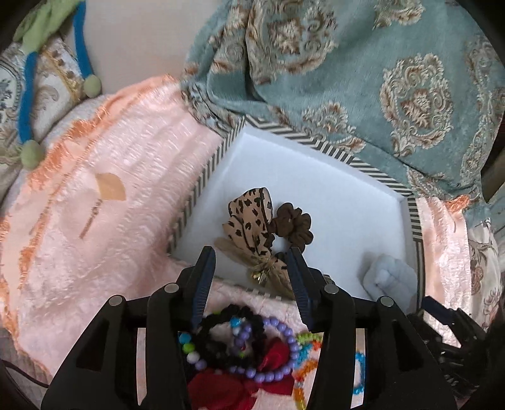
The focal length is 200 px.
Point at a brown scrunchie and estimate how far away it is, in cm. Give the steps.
Location: (292, 225)
Edges: (276, 214), (313, 238)
Span in pixels = sqrt((313 - 276)**2 + (238 - 214)**2) = 44 px
Actual span ~ 4.9 cm
Distance from the camera = focal length * actual span / span in pixels = 200 * 4.9 / 44 = 22.3 cm
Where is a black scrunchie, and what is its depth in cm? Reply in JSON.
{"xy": [213, 350], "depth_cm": 12.2}
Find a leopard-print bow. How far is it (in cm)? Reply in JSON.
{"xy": [249, 241], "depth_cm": 17.8}
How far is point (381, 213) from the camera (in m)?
0.263
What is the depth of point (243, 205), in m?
0.176
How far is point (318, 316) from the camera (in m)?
0.065
